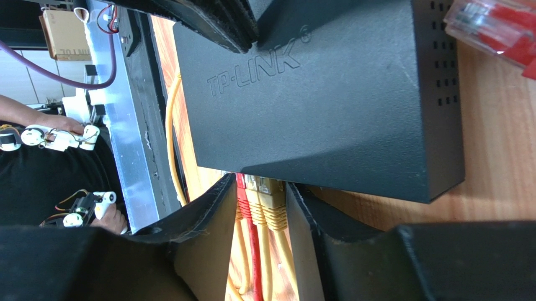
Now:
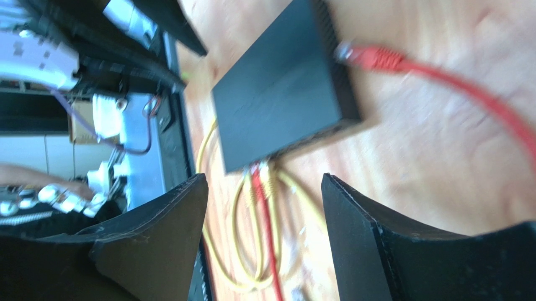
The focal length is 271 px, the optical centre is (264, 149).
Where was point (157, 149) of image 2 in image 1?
[126, 77]
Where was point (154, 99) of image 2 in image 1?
[112, 8]
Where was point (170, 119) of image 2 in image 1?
[133, 39]
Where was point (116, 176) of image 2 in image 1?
[93, 104]
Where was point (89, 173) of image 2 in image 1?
[65, 99]
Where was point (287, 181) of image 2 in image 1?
hidden
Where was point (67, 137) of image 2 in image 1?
[47, 52]
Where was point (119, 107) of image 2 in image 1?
[82, 16]
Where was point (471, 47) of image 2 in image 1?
out of view
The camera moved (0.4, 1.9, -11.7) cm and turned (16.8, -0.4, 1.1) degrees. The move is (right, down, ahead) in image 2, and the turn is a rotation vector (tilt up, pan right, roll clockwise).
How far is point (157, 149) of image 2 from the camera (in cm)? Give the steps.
Same point in image 1: (126, 77)
Lens distortion: small
With the camera's turn undone = (126, 77) rotated by (-16.8, 0.4, -1.1) degrees = (132, 161)
Shift in x = 132 - 157 = -25 px
Pixels from centre = 132 - 264 = -132 px
Depth = (focal length · move right - pixels from centre · move ahead) / shift = (271 · 0.4 - (-132) · (-11.7)) / (-25) = (108.4 - 1544.4) / (-25) = -1436 / (-25) = 57.4 cm
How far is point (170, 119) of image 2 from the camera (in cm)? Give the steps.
Same point in image 1: (133, 39)
Lens distortion: small
With the camera's turn undone = (133, 39) rotated by (-16.8, 0.4, -1.1) degrees = (143, 126)
Shift in x = 143 - 170 = -27 px
Pixels from centre = 143 - 264 = -121 px
Depth = (focal length · move right - pixels from centre · move ahead) / shift = (271 · 0.4 - (-121) · (-11.7)) / (-27) = (108.4 - 1415.7) / (-27) = -1307.3 / (-27) = 48.4 cm
